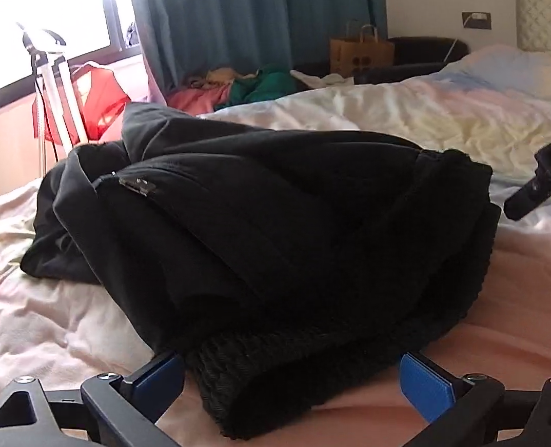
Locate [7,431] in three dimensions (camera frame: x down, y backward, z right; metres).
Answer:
(0.042, -0.058, -0.059)

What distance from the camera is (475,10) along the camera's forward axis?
4.715 feet

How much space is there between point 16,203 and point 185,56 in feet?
4.123

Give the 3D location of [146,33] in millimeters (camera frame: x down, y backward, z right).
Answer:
(-797, -1385, -534)

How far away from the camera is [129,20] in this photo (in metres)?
1.625

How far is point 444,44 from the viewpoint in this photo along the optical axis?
5.366 ft

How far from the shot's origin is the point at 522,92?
852 mm

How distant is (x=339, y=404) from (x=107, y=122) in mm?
1442

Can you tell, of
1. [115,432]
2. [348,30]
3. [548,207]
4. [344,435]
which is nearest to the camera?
[115,432]

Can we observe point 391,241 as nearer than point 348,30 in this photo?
Yes

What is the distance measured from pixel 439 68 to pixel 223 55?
3.230 ft

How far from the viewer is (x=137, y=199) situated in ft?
0.727

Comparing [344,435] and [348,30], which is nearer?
[344,435]

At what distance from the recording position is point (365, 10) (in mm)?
1955

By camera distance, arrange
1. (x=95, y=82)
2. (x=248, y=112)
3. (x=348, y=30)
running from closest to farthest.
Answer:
(x=248, y=112) < (x=95, y=82) < (x=348, y=30)

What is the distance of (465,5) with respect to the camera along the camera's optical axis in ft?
4.836

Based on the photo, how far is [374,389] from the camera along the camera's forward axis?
195mm

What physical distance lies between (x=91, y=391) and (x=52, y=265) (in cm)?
31.1

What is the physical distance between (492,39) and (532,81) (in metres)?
0.769

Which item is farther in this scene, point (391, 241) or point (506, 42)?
point (506, 42)

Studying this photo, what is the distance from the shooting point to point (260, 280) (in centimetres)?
21.2

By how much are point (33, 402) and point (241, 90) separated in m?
1.490

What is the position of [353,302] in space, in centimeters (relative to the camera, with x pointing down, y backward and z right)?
(4.5, -21.4, 4.5)
